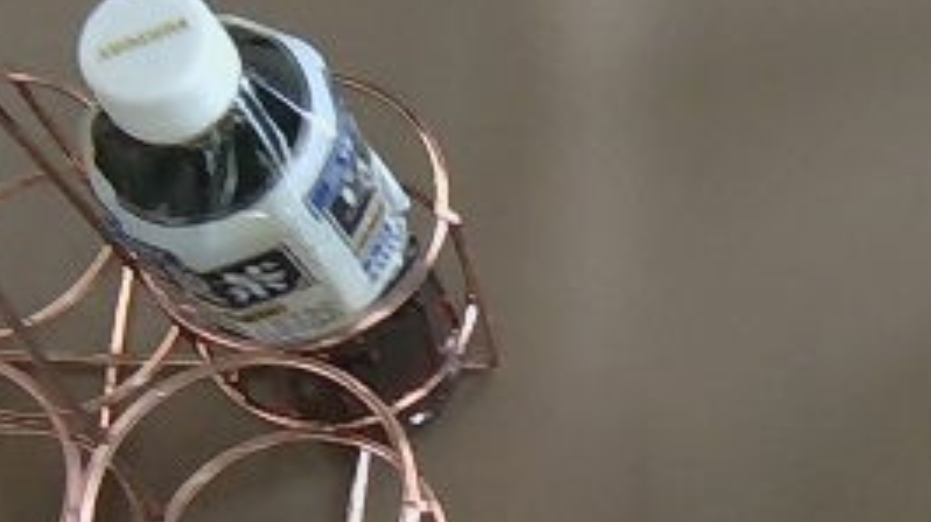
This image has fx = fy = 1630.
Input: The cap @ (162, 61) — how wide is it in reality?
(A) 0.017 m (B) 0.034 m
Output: B
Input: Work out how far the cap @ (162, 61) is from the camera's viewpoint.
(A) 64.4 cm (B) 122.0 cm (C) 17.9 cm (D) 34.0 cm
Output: D
